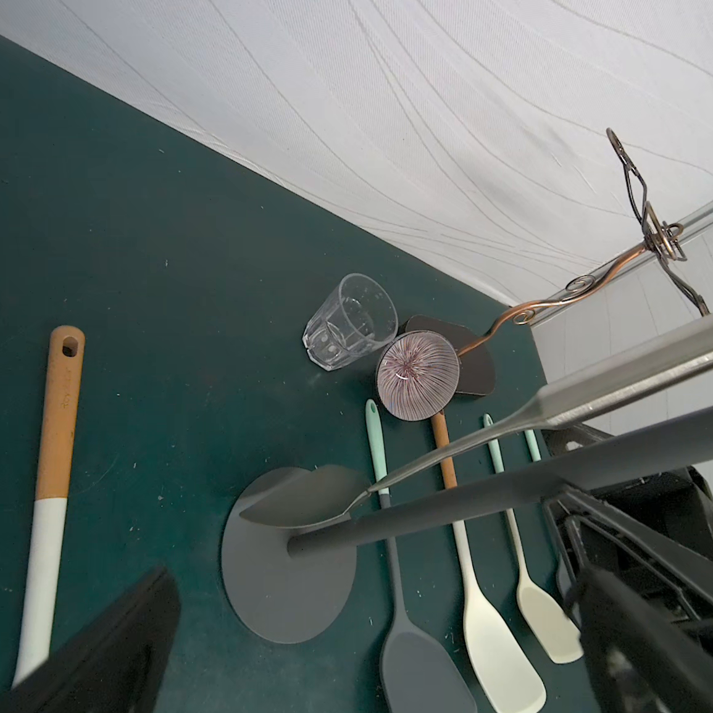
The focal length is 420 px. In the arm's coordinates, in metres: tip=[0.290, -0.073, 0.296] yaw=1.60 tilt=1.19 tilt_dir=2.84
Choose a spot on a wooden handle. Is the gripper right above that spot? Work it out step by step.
Wooden handle: pixel (65, 356)
Spot straight below the gripper: (108, 639)
Error right in the picture ≈ -0.088 m
Error up in the picture ≈ 0.168 m
Picture right, in the arm's axes = (cos(yaw), sin(yaw)) = (cos(1.60), sin(1.60)) = (-0.029, 1.000)
Picture up, in the arm's axes = (-sin(yaw), cos(yaw)) = (-1.000, -0.029)
Move = error right * picture right + error up * picture up = -0.088 * (-0.029, 1.000) + 0.168 * (-1.000, -0.029) = (-0.165, -0.093) m
New position = tip + move = (0.290, -0.073) + (-0.165, -0.093) = (0.125, -0.166) m
Distance to move = sqrt((-0.165)^2 + (-0.093)^2) = 0.189 m
Lined up (within 0.02 m)? 0.189 >= 0.02, so no
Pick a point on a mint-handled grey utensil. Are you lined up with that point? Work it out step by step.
Mint-handled grey utensil: pixel (431, 700)
Spot straight below the gripper: (108, 639)
Error right in the picture ≈ 0.289 m
Error up in the picture ≈ -0.041 m
Picture right, in the arm's axes = (cos(yaw), sin(yaw)) = (cos(1.60), sin(1.60)) = (-0.029, 1.000)
Picture up, in the arm's axes = (-sin(yaw), cos(yaw)) = (-1.000, -0.029)
Move = error right * picture right + error up * picture up = 0.289 * (-0.029, 1.000) + (-0.041) * (-1.000, -0.029) = (0.033, 0.290) m
New position = tip + move = (0.290, -0.073) + (0.033, 0.290) = (0.323, 0.217) m
Distance to move = sqrt(0.033^2 + 0.290^2) = 0.292 m
Lined up (within 0.02 m)? 0.292 >= 0.02, so no
